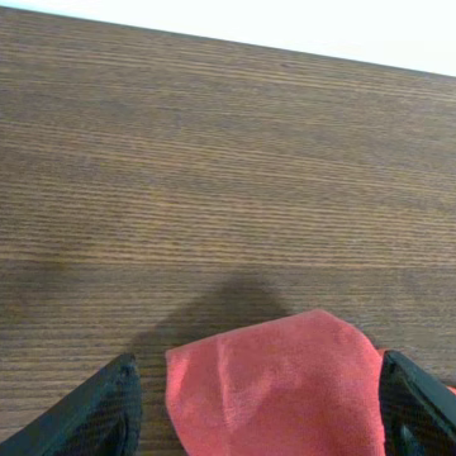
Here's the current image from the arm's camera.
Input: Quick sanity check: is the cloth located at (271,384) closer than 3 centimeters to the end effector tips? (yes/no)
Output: no
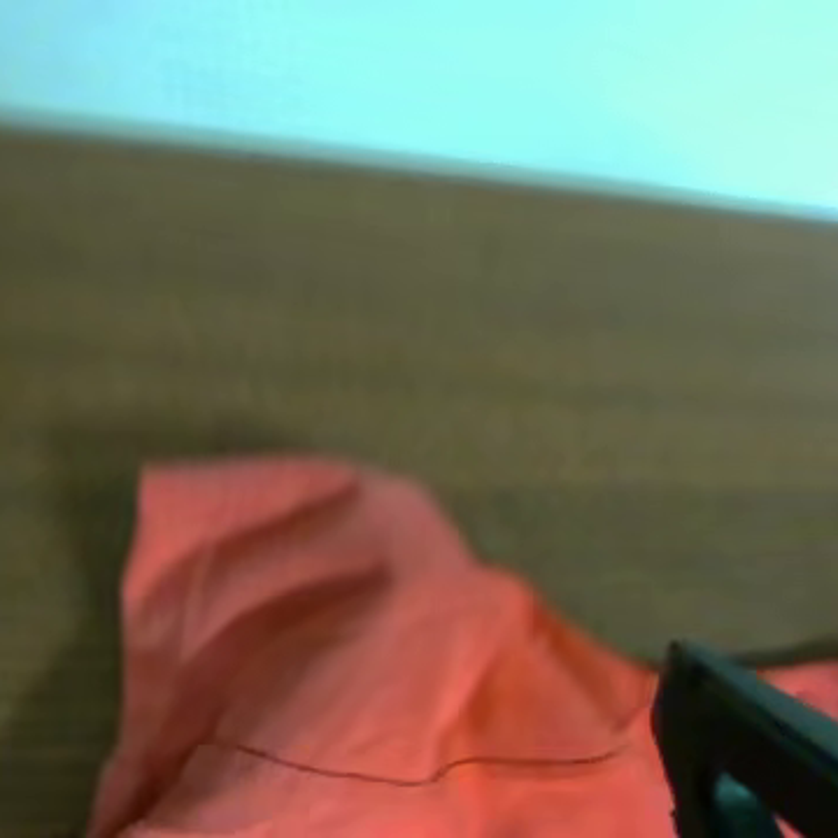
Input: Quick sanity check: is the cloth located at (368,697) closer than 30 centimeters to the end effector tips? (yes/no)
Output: yes
